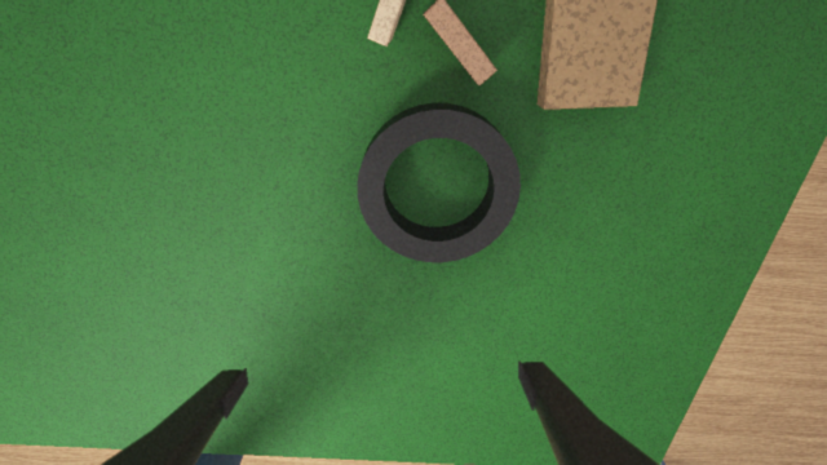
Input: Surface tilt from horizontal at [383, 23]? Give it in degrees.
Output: 0
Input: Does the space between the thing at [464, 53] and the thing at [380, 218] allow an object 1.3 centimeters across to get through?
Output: yep
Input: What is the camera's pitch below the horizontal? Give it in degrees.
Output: 63
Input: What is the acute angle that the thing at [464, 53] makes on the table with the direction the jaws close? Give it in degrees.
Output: 50
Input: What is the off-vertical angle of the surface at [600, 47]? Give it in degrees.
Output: 90
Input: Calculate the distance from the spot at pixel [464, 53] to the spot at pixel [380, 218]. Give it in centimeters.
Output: 12.1
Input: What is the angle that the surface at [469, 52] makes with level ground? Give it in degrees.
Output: 0
